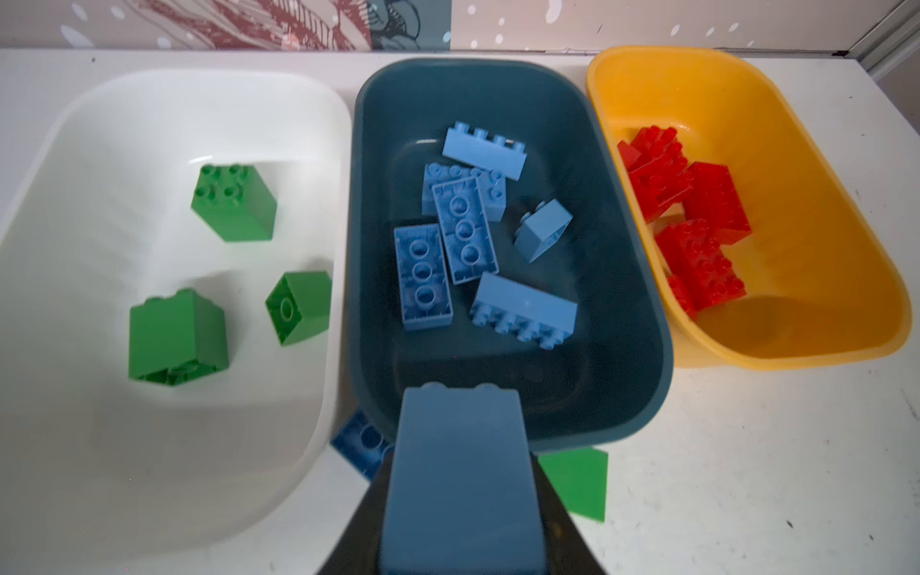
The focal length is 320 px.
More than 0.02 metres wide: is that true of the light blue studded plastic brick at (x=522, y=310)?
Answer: yes
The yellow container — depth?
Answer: about 0.231 metres
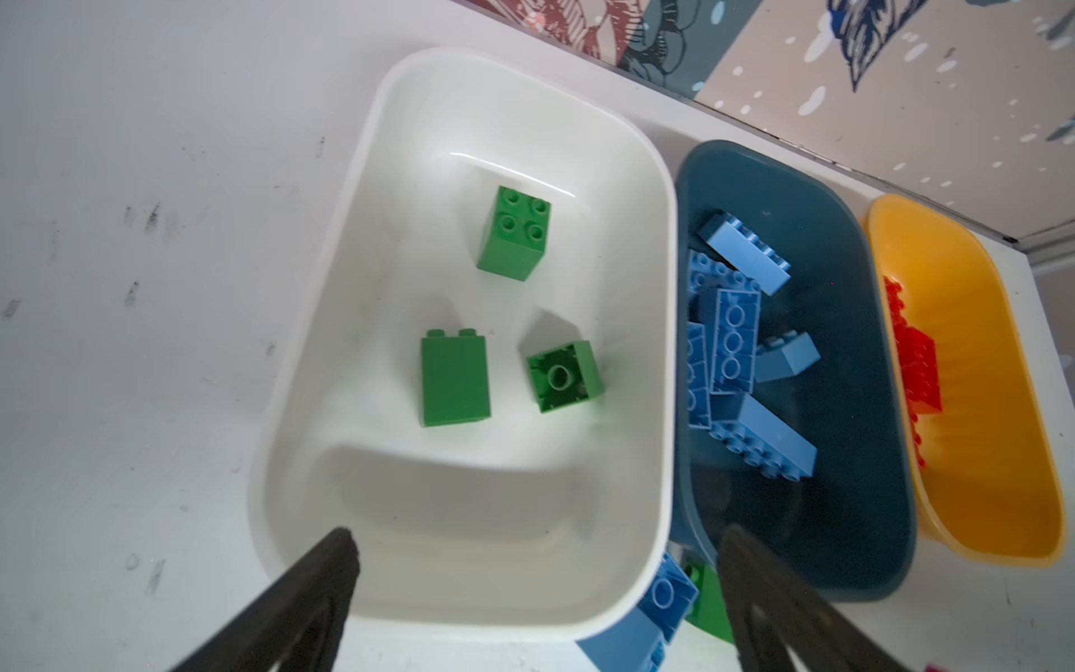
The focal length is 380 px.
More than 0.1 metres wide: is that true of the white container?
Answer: yes
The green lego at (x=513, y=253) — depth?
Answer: about 0.211 metres
